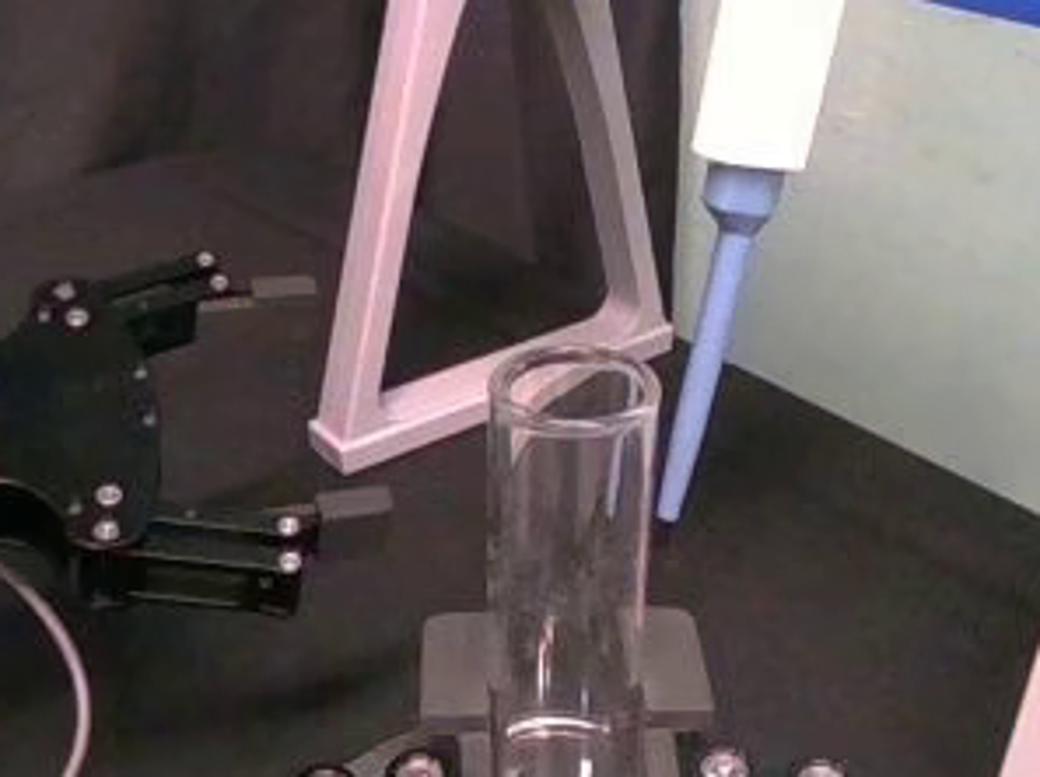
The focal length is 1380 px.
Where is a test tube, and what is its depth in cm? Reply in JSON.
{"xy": [562, 488], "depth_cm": 14.0}
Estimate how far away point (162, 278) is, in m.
0.375
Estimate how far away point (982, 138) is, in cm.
80.2
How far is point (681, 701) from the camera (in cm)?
14.7
